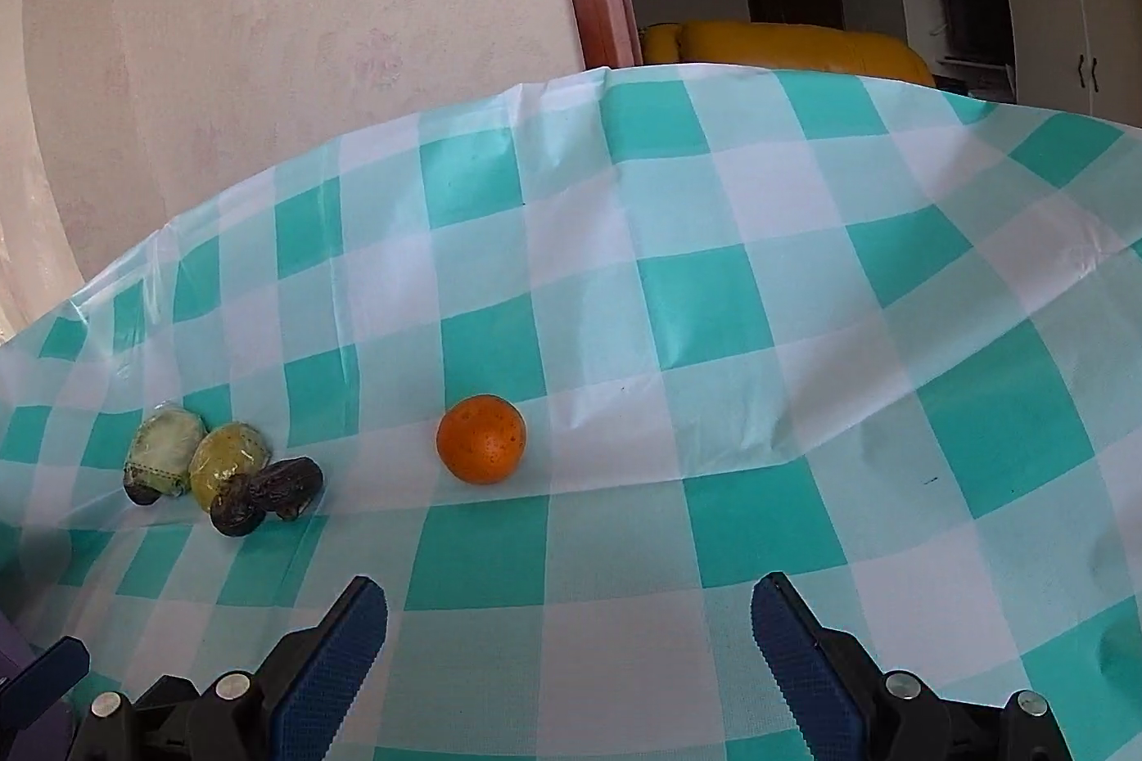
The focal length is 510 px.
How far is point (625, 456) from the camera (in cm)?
22.3
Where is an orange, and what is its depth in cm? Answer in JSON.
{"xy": [479, 434], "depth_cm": 21.5}
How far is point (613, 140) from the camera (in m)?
0.237
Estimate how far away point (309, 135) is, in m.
0.565
